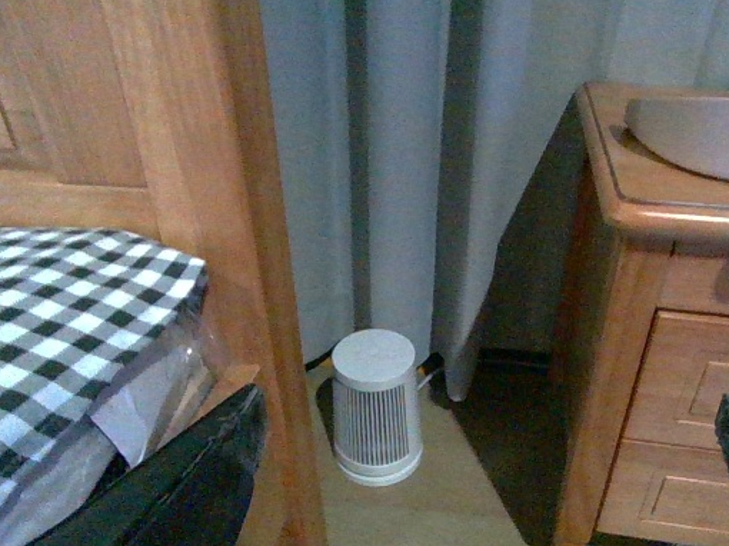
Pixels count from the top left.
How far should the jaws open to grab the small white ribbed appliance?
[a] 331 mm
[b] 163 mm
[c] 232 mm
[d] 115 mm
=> [d]
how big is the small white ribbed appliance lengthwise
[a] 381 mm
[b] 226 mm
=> [b]
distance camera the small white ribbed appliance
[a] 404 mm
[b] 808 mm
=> [b]
